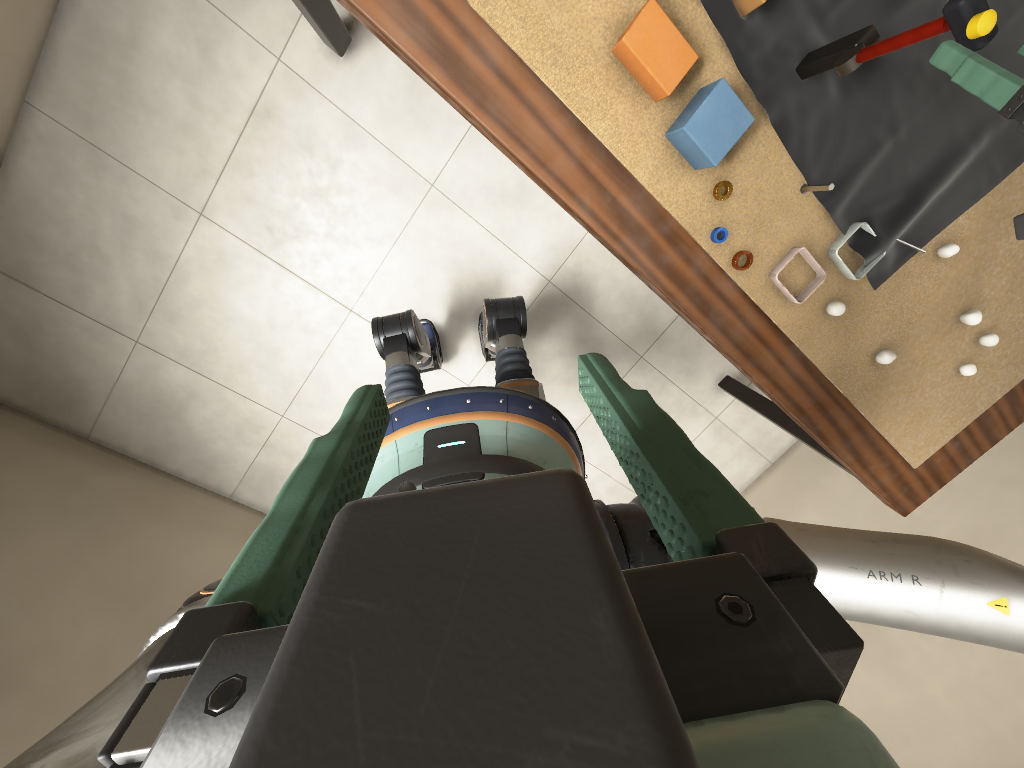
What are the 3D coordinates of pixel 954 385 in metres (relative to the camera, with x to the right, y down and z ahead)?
(1.017, 0.003, 0.918)

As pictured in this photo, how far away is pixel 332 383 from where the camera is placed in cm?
148.4

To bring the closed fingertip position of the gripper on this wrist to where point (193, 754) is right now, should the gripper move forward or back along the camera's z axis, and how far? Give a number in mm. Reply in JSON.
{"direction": "back", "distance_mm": 122}

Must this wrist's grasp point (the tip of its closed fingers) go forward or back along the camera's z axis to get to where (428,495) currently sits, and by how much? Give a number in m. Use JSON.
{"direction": "back", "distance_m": 0.120}

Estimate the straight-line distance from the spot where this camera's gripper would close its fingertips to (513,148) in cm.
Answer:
57.8

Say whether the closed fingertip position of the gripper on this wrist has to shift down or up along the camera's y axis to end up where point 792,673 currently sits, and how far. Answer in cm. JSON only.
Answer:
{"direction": "down", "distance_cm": 3.2}

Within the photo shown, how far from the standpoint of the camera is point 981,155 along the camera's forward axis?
71.3 centimetres

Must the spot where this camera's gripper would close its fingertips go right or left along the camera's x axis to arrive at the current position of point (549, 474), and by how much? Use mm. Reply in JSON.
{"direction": "right", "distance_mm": 17}

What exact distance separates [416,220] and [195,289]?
29.60 inches

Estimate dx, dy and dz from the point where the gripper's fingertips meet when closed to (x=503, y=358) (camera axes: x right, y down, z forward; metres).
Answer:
(-0.008, -0.061, 0.771)

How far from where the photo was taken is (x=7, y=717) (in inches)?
34.24

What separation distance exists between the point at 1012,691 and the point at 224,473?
2.57 metres

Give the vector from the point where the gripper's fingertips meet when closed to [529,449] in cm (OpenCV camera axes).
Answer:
(3.5, 8.6, 36.2)

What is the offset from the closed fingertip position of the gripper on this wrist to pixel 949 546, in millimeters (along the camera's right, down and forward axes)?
(351, 125, 141)

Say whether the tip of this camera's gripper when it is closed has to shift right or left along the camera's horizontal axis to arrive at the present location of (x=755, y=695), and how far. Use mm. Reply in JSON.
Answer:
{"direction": "right", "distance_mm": 39}

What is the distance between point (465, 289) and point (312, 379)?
2.145 ft

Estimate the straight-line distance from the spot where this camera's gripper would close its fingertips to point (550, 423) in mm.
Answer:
430

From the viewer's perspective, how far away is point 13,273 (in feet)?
3.98

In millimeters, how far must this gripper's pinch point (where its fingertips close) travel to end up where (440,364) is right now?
1250

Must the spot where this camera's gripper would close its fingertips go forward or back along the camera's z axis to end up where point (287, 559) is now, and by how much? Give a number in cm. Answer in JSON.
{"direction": "back", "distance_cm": 8.4}
